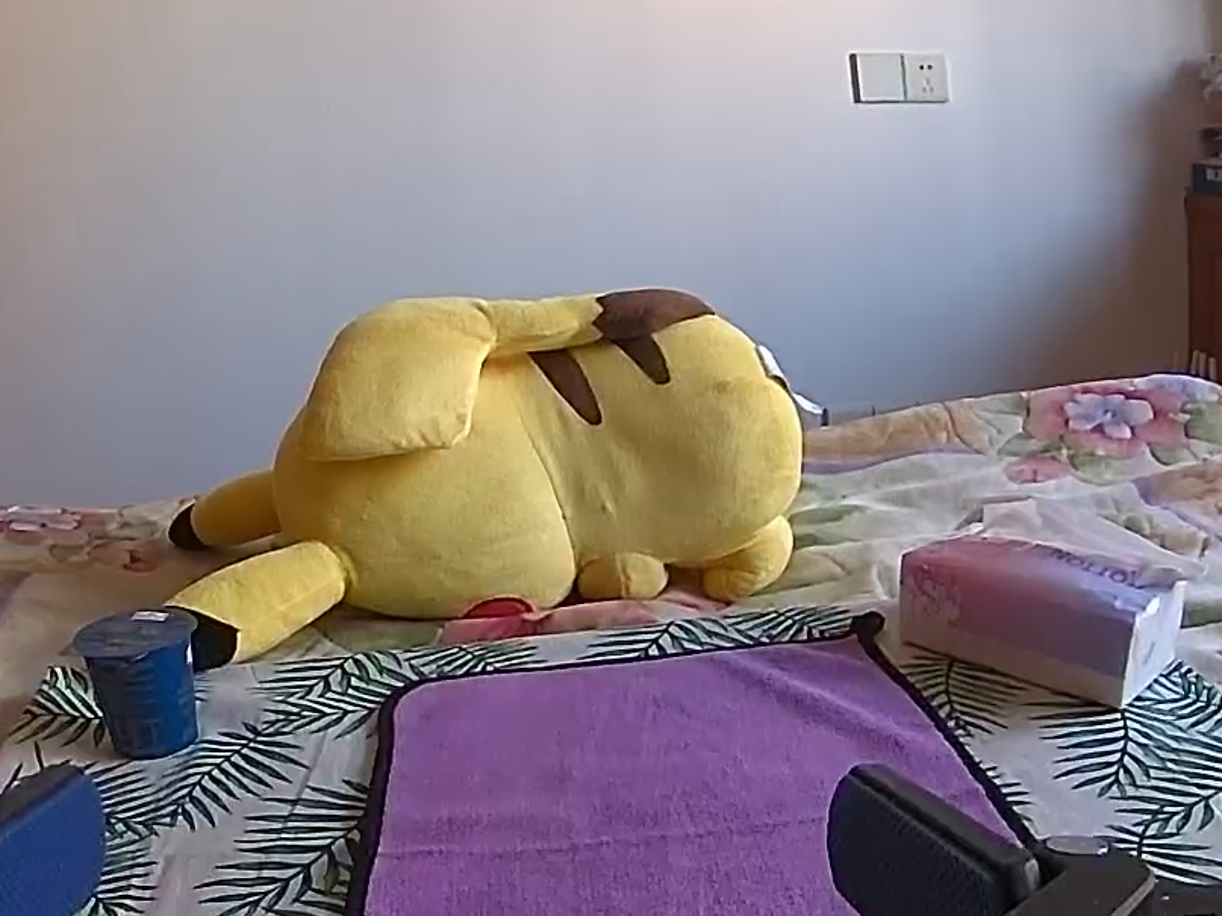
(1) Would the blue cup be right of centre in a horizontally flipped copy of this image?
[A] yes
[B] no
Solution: A
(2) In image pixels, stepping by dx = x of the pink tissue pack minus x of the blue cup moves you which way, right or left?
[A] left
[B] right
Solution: B
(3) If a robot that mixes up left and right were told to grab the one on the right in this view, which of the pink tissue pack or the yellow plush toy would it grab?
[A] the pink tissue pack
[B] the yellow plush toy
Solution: B
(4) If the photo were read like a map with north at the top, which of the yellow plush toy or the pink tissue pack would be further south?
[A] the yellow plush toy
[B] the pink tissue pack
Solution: B
